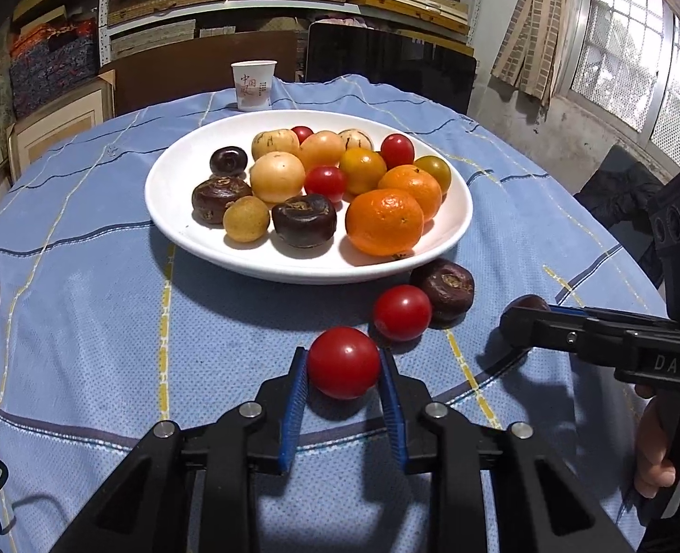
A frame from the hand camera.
Work out how far the red cherry tomato at (344, 361) is from the camera's viewpoint.
(1) 10.2 cm
(2) 6.5 cm
(3) 4.2 cm
(4) 15.9 cm
-> (1) 10.2 cm
Depth estimate for the paper cup at (253, 84), please.
(1) 35.9 cm
(2) 57.1 cm
-> (1) 35.9 cm
So how far away from us is the spot at pixel (163, 93) in this picture?
(1) 86.1 cm
(2) 60.4 cm
-> (1) 86.1 cm
